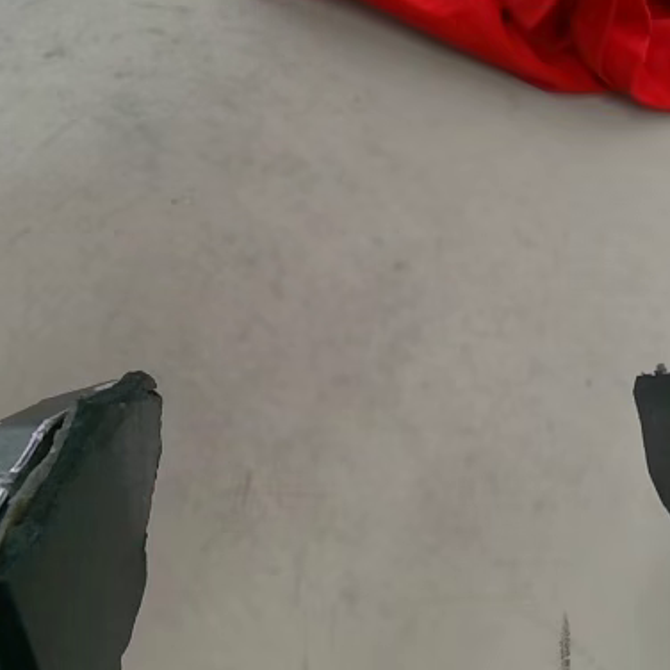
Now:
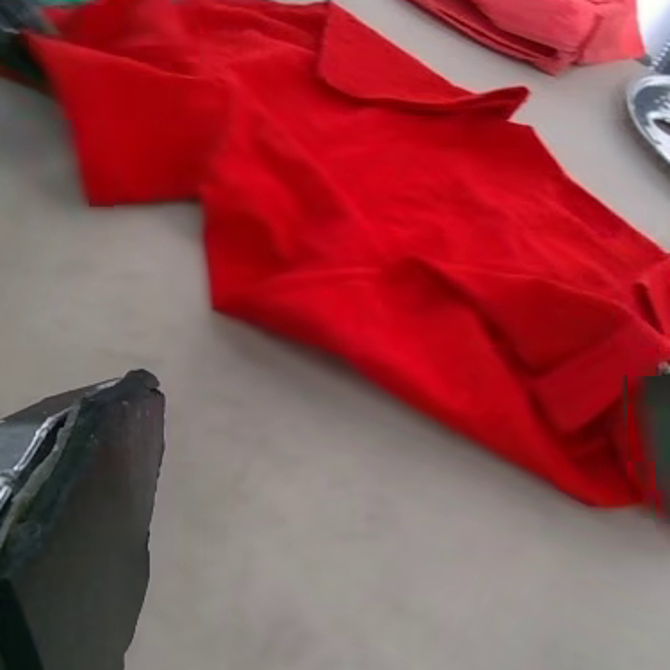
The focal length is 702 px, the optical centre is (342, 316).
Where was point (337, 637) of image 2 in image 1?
[320, 152]
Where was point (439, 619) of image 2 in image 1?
[402, 146]
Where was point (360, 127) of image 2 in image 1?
out of view
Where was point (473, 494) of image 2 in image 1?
[443, 75]
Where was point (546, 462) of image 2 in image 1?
[510, 51]
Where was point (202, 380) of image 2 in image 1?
[226, 12]
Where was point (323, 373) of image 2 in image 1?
[324, 4]
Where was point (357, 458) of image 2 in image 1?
[347, 55]
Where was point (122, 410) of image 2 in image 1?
on the gripper
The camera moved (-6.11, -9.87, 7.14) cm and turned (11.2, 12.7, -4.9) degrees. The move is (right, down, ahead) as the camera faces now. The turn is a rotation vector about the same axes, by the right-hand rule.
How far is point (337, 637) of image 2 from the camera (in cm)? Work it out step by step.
Match in image 1: (320, 152)
Lens distortion: small
Corrected for the turn = (320, 152) rotated by (-11.2, -12.7, 4.9) degrees = (171, 282)
Shift in y = 282 - 637 = -355 px
Pixels from centre = 282 - 316 = -34 px
Depth = (focal length * move down - pixels from centre * move ahead) / shift = (702 * (-9.87) - (-34) * 7.14) / (-355) = (-6928.74 - (-242.76)) / (-355) = -6685.98 / (-355) = 18.8 cm
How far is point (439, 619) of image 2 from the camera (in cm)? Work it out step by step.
Match in image 1: (402, 146)
Lens distortion: small
Corrected for the turn = (402, 146) rotated by (-11.2, -12.7, 4.9) degrees = (254, 285)
Shift in y = 285 - 619 = -334 px
Pixels from centre = 285 - 316 = -31 px
Depth = (focal length * move down - pixels from centre * move ahead) / shift = (702 * (-9.87) - (-31) * 7.14) / (-334) = (-6928.74 - (-221.34)) / (-334) = -6707.4 / (-334) = 20.1 cm
